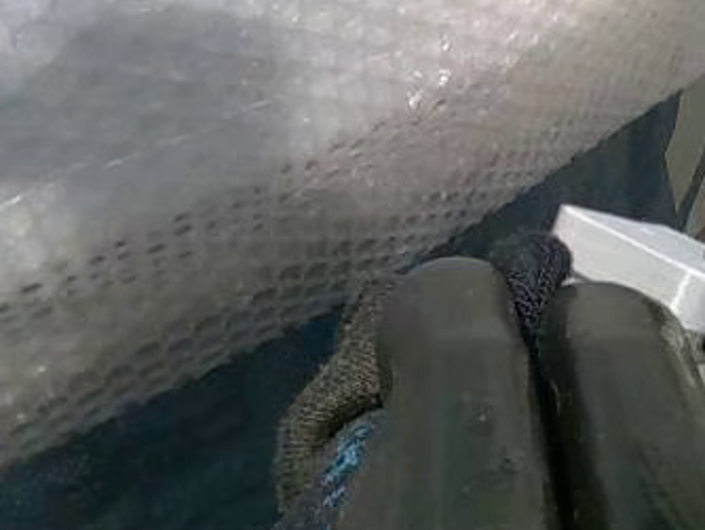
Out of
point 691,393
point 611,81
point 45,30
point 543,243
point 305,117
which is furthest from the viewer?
point 611,81

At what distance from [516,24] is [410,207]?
0.061m

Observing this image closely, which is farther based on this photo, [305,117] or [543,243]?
[305,117]

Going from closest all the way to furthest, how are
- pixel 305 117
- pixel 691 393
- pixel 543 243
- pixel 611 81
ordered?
pixel 691 393, pixel 543 243, pixel 305 117, pixel 611 81

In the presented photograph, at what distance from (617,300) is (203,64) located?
0.121 metres

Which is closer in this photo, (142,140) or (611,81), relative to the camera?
(142,140)

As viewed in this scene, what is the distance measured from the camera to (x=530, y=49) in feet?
0.790

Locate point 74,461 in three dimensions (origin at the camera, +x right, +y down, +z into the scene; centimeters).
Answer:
(-7.4, 5.3, 24.4)

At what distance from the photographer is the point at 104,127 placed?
178 millimetres

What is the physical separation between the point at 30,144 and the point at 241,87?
4.5 cm

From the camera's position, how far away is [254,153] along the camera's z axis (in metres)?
0.205

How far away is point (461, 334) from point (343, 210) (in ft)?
0.531

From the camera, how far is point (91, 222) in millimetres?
192

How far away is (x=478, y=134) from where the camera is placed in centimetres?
25.0

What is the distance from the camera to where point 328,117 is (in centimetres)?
21.1

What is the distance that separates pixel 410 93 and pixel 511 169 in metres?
0.064

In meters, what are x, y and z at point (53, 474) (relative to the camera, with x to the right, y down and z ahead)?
(-0.079, 0.056, 0.243)

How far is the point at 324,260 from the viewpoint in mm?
247

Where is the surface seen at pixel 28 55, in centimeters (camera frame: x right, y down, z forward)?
(-5.8, -3.8, 16.0)

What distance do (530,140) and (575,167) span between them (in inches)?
1.38

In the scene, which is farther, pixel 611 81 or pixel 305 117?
pixel 611 81

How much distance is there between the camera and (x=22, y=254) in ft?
0.615

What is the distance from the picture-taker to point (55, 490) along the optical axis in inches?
9.75
